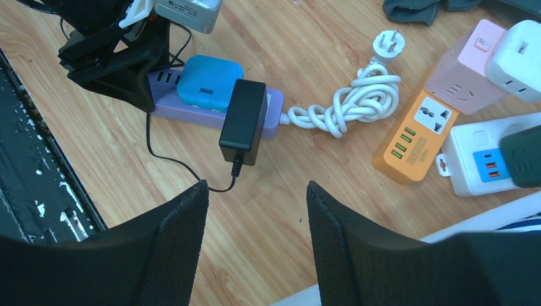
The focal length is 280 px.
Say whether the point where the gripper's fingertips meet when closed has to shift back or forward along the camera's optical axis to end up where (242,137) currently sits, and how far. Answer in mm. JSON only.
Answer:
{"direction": "forward", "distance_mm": 100}

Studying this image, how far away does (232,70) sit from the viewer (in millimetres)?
296

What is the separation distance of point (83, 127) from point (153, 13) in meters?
0.19

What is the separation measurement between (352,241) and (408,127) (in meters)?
0.27

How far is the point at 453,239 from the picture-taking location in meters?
0.04

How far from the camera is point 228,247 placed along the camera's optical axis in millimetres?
301

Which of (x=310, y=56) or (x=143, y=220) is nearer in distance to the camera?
(x=143, y=220)

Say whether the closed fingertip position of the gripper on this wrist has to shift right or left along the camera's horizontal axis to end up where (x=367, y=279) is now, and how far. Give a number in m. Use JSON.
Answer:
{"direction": "right", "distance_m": 0.028}

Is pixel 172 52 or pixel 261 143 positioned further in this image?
pixel 172 52

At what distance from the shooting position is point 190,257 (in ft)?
0.38

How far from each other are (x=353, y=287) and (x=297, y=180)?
248 millimetres

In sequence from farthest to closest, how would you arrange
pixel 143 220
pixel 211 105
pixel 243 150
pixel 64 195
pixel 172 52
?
1. pixel 172 52
2. pixel 64 195
3. pixel 211 105
4. pixel 243 150
5. pixel 143 220

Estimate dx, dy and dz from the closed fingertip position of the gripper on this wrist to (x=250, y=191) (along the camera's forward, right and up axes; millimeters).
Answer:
(166, -14, -27)

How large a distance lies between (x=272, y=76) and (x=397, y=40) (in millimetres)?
148

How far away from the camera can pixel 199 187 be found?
0.13 m

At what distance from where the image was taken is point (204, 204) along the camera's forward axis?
5.53 inches

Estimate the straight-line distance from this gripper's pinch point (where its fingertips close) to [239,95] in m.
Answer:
0.14

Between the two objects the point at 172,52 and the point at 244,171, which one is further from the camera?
the point at 172,52

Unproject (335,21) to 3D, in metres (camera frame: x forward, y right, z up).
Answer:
(0.367, 0.091, 0.175)

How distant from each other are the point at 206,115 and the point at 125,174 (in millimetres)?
121

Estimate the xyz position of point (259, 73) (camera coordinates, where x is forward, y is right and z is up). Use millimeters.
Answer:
(348, -11, 98)

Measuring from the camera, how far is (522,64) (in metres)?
0.24

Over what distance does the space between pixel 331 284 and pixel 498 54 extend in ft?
0.89

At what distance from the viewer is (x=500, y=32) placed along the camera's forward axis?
261 millimetres

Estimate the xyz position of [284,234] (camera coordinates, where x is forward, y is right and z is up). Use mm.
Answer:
(305, 19, -92)

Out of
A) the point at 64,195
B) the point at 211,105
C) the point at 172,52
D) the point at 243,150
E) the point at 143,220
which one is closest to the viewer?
the point at 143,220

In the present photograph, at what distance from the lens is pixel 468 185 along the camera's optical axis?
0.954ft
